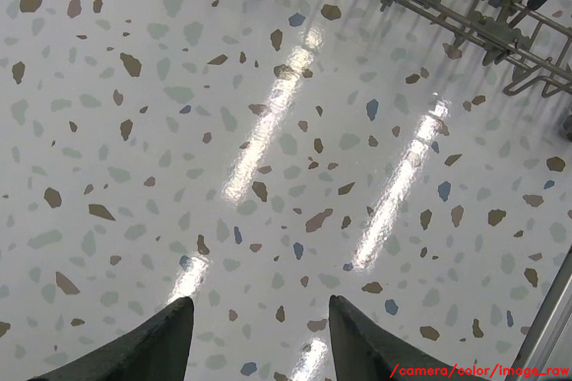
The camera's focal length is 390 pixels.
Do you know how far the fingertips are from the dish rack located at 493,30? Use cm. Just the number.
27.3
